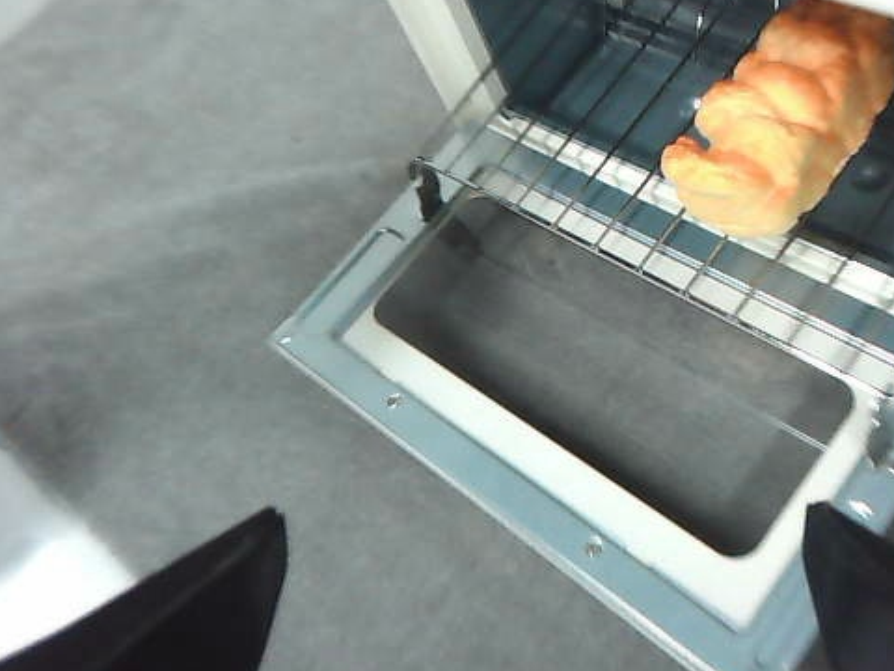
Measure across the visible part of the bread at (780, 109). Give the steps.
Real size ≈ 5.2 cm
Endpoints: (734, 76), (847, 158)
Size in pixels = √((847 − 734)² + (158 − 76)²) = 140 px
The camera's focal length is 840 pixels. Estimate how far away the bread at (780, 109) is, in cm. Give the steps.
Depth = focal length × real size / size in pixels = 840 × 5.2 / 140 = 31.2 cm
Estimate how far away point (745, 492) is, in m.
0.368
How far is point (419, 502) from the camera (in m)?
0.409
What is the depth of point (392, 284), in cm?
43.3
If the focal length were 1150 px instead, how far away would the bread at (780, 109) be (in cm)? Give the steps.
Depth = focal length × real size / size in pixels = 1150 × 5.2 / 140 = 42.7 cm
